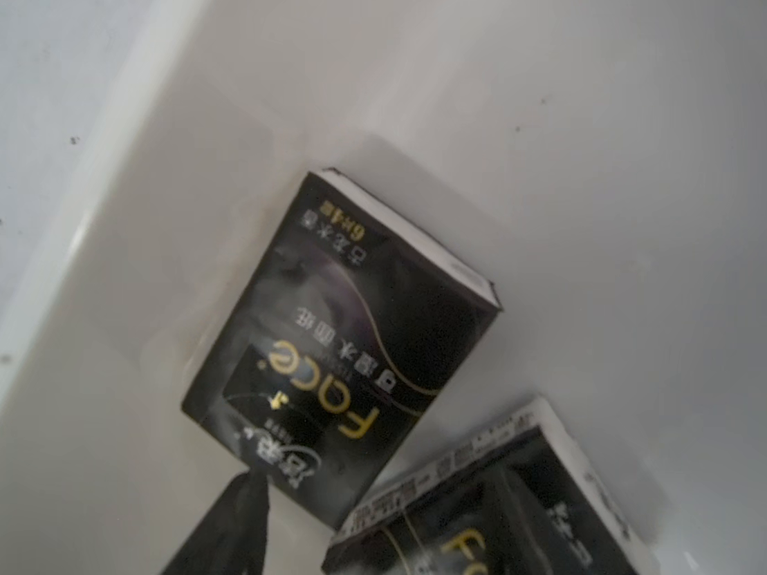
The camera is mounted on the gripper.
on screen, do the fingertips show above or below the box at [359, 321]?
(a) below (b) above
a
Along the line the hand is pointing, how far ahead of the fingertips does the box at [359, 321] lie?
0.014 metres
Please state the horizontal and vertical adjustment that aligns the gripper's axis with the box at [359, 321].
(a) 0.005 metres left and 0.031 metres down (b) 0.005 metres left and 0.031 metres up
b
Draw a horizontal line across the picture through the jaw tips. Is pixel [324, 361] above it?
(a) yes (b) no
a
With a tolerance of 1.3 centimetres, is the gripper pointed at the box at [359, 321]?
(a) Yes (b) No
b
